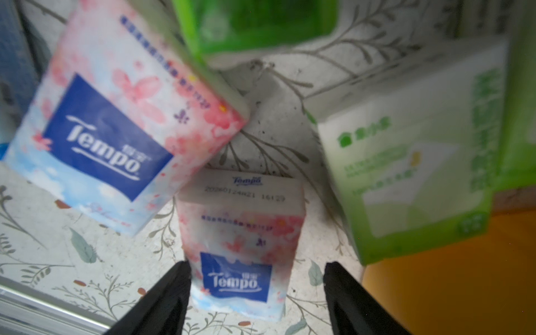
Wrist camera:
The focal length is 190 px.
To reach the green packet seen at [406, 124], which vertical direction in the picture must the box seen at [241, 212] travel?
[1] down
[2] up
2
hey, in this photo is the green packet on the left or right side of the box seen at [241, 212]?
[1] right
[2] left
1
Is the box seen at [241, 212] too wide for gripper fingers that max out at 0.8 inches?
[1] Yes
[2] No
1
